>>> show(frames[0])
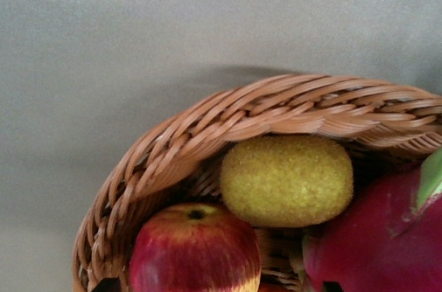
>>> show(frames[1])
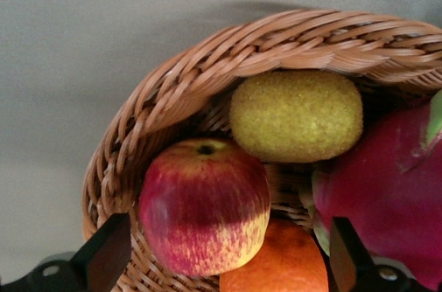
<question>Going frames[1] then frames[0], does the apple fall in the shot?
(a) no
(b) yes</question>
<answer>(b) yes</answer>
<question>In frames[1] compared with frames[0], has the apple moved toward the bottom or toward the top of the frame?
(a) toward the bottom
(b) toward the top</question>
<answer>(b) toward the top</answer>
